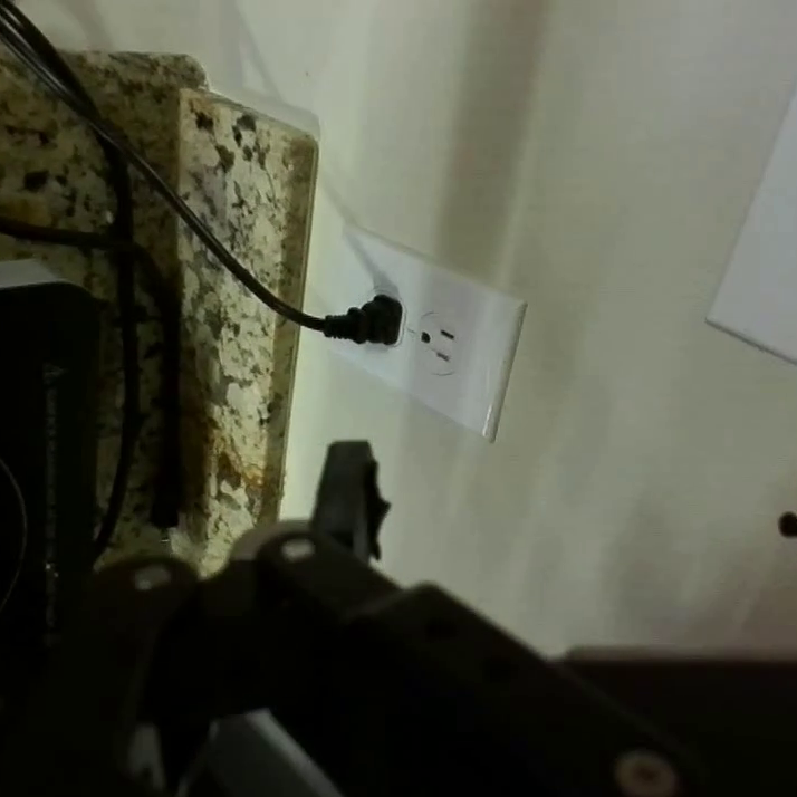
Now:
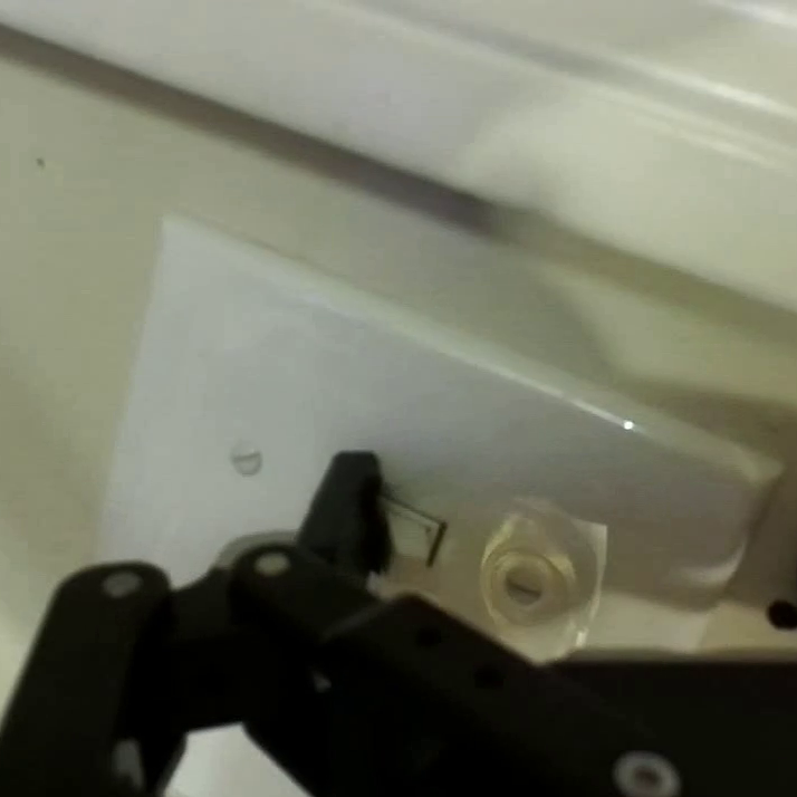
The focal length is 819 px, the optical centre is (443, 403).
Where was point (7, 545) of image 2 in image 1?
[681, 218]
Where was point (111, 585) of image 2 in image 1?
on the gripper
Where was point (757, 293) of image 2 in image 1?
out of view
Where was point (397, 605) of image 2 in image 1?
on the gripper
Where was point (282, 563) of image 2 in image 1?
on the gripper
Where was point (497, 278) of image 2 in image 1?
out of view
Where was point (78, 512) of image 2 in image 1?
[736, 189]
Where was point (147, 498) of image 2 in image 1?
[790, 170]
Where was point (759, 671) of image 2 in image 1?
on the gripper
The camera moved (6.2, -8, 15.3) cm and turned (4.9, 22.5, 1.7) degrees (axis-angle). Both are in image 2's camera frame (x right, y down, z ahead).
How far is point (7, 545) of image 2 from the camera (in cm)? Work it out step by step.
Match in image 1: (681, 218)
Lens distortion: small
With the camera's turn undone = (681, 218) rotated by (-4.9, -22.5, -1.7) degrees = (347, 294)
Parallax in x = 347 − 7 = 340 px
Pixels from centre = 347 − 443 = -96 px
Depth = (focal length × move right − pixels from centre × move ahead) / parallax = (819 × 6.2 − (-96) × 15.3) / 340 = (5077.8 − (-1468.8)) / 340 = 6546.6 / 340 = 19.3 cm
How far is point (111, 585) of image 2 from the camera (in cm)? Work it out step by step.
Match in image 1: it moves with the camera, so can't triangulate
Depth by eye ≈ 10.4 cm
